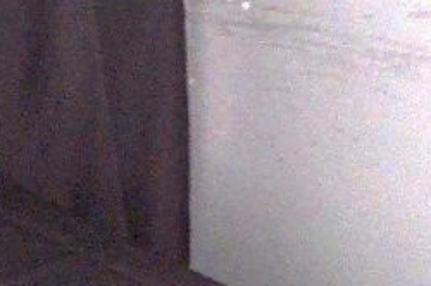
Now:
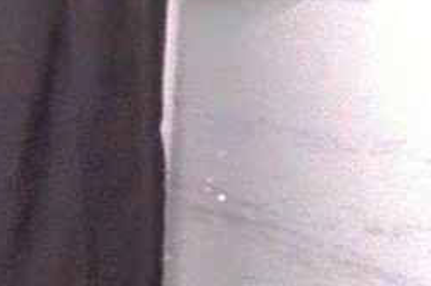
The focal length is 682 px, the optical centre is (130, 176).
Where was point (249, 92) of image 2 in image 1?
out of view
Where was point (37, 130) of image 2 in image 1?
out of view
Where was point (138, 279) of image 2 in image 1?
[162, 104]
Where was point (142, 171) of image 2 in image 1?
out of view
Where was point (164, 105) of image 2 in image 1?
out of view
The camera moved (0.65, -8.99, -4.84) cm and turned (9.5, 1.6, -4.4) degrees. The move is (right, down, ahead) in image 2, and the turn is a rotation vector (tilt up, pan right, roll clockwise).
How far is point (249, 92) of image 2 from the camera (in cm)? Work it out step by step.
Same point in image 1: out of view, so can't triangulate
Depth by eye ≈ 87.0 cm
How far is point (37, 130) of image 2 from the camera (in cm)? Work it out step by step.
Same point in image 1: out of view, so can't triangulate
Depth by eye ≈ 92.3 cm
